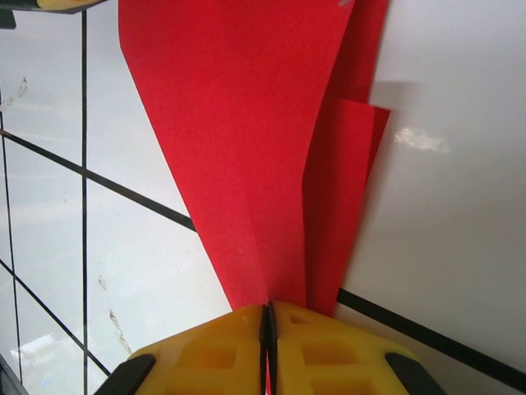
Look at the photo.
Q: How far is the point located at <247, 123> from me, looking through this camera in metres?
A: 0.087 m
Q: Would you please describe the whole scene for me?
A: A folded, bright red sheet-like item extends up from the tips of two yellow gripper fingers at the bottom of the view. Behind it is a shiny white surface crossed by black lines, with a few brownish marks on the left. Part of another yellow object is visible in the top left corner.
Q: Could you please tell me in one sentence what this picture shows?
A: A close-up view from a gripper shows folded red paper or card between its yellow fingers, above a glossy white surface with black lines.
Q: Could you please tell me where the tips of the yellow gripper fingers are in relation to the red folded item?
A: At its narrow lower end
